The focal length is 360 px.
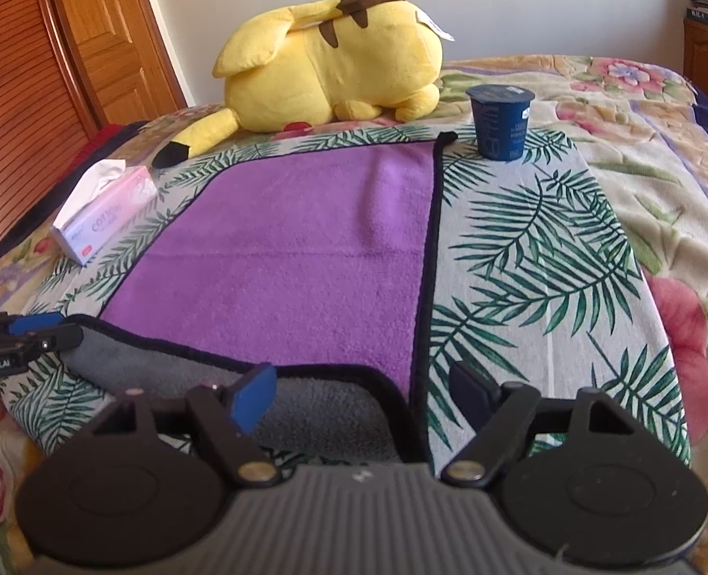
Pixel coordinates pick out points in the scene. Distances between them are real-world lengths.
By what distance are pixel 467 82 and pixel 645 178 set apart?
37.8 centimetres

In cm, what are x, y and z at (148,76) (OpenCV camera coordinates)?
(-100.7, -102.0, 128.2)

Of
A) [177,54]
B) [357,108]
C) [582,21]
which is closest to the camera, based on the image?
[357,108]

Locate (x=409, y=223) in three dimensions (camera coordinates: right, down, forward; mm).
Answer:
(40, -46, 251)

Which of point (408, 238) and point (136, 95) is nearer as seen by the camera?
point (408, 238)

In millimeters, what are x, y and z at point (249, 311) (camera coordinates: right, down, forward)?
(-67, 15, 222)

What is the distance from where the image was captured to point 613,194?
10.58 inches

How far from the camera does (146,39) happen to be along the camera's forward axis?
1.192 m

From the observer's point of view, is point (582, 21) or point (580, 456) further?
point (582, 21)

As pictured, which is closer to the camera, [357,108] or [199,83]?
[357,108]

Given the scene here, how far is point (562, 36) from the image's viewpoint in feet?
3.066

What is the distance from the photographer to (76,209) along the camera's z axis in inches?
12.88

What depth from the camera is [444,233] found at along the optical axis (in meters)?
0.241

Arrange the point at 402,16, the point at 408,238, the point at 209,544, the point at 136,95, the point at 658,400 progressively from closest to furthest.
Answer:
the point at 209,544 < the point at 658,400 < the point at 408,238 < the point at 402,16 < the point at 136,95

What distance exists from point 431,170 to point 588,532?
0.997 ft

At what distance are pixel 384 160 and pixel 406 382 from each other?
22.8 centimetres

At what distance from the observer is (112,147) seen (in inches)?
26.76

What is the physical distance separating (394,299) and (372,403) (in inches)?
3.19

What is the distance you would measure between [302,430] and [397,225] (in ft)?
0.532

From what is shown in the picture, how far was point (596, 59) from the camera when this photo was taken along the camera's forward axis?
0.504 metres

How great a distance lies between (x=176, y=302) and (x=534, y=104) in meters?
0.533

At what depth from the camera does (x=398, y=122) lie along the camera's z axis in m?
0.496

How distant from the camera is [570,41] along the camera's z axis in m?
0.936
